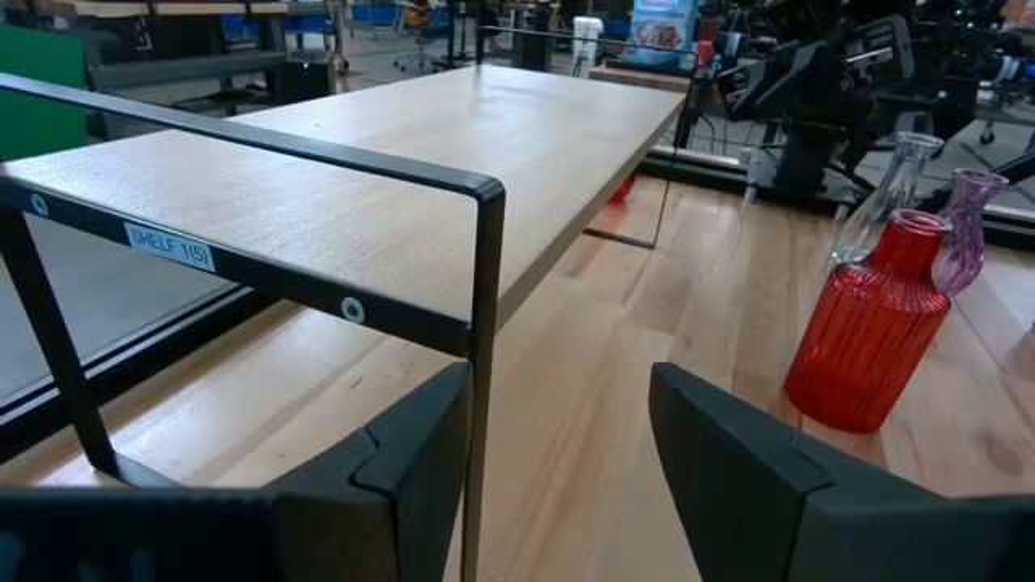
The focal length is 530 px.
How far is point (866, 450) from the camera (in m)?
0.30
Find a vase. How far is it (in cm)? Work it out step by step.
Position in the image: (882, 307)
Endpoints: (817, 418), (932, 216)
Apparent size = sqrt((932 - 817)^2 + (418 - 216)^2) = 232 px
Physical size: about 13.0 cm
Distance = focal length * physical size / apparent size = 530 * 13.0 / 232 = 29.7 cm
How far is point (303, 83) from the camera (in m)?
3.36
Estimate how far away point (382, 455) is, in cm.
6.6
